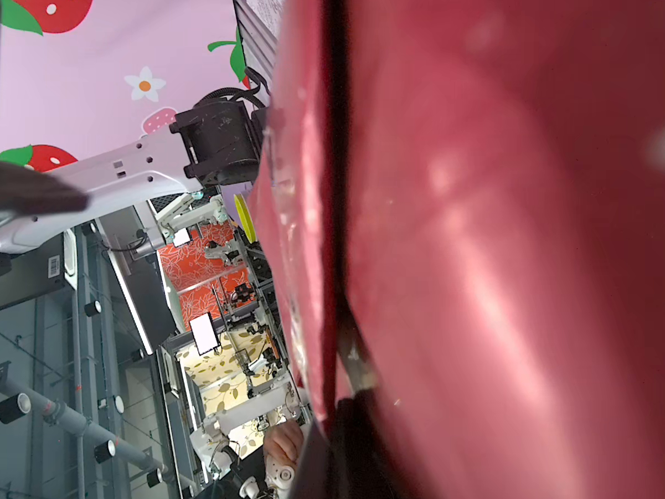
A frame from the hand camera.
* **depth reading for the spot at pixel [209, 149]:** 39.2 cm
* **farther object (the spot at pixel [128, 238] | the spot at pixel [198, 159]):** the spot at pixel [128, 238]
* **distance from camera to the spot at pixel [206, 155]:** 39.1 cm
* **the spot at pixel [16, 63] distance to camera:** 53.7 cm
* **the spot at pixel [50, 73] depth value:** 56.4 cm
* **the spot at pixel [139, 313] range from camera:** 90.0 cm
